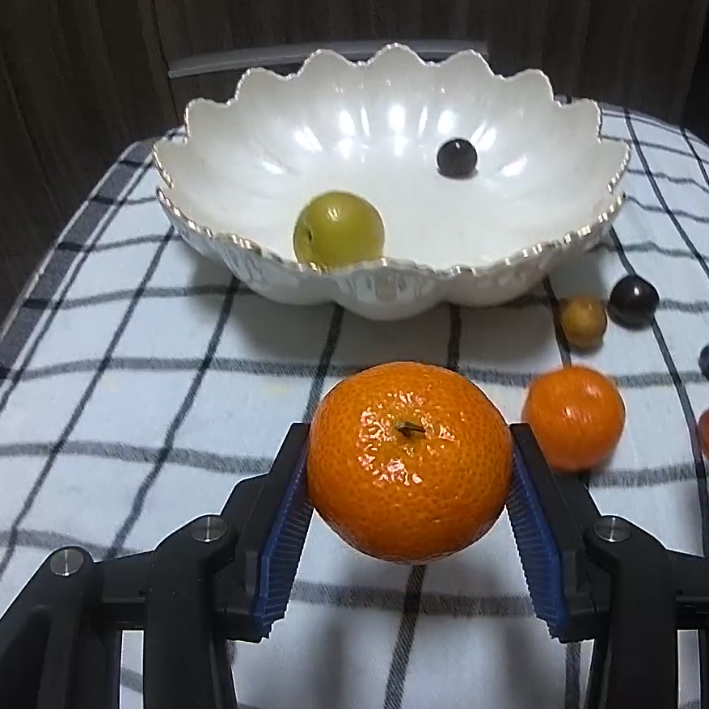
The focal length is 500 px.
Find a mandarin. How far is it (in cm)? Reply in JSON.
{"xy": [407, 450], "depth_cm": 9.1}
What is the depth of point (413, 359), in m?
0.241
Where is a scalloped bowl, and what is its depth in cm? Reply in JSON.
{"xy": [363, 129], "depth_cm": 37.7}
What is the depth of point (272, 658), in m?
0.140
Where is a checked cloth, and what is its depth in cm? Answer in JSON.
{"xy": [138, 381], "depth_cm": 22.5}
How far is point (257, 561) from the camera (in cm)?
6.8
